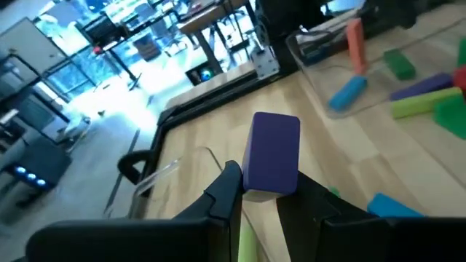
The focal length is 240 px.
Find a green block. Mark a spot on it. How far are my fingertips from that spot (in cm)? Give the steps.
Where the fingertips would meet: pixel (257, 174), depth ≈ 11.0 cm
Green block: pixel (400, 65), depth ≈ 38.9 cm
Ahead = object depth − fingertip depth = 38.9 − 11.0 = 27.9 cm
Right of the fingertips ≈ 26.6 cm
Down from the fingertips ≈ -13.2 cm
Straight-line distance = √(ahead² + right² + down²) = √(27.9² + 26.6² + (-13.2)²) = 40.7 cm
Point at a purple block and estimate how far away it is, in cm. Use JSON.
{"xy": [439, 82], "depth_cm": 32.7}
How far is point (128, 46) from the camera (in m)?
4.18
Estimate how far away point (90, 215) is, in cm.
212.8
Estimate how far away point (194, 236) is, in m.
0.04
